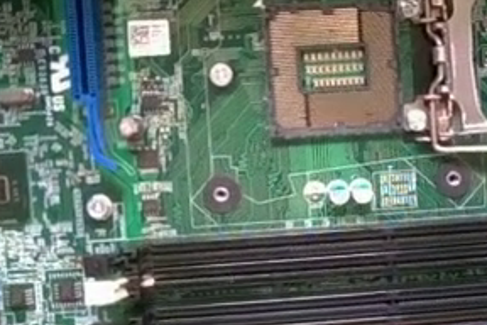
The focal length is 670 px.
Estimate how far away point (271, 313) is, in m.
0.211
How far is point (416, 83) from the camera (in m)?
0.215
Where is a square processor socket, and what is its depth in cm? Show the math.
Position in the image: (332, 55)
Edge pixels: (331, 8), (337, 134)
Size in pixels = √((337 - 331)² + (134 - 8)²) = 126 px
Real size ≈ 4.0 cm
Depth = focal length · real size / size in pixels = 670 · 4.0 / 126 = 21.3 cm
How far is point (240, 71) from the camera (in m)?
0.213
